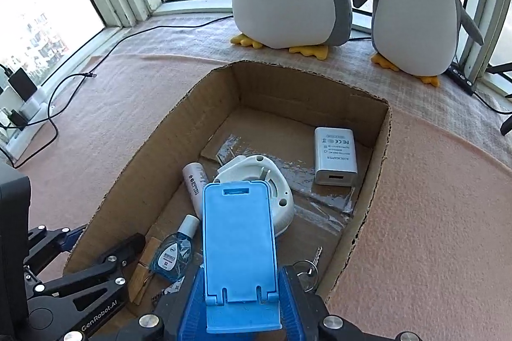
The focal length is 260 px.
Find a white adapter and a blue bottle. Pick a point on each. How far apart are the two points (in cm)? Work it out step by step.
White adapter: at (335, 165), depth ≈ 19.4 cm
Blue bottle: at (172, 258), depth ≈ 19.3 cm
Gap in the image plane ≈ 14.7 cm
Depth gap = 19.4 - 19.3 = 0.1 cm
Total distance = √(gap in the image plane² + depth gap²) = √(14.7² + 0.1²) = 14.7 cm
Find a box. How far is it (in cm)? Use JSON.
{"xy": [247, 108], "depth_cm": 27.1}
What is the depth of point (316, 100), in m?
0.218
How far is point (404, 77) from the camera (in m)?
0.269
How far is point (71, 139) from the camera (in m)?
0.329
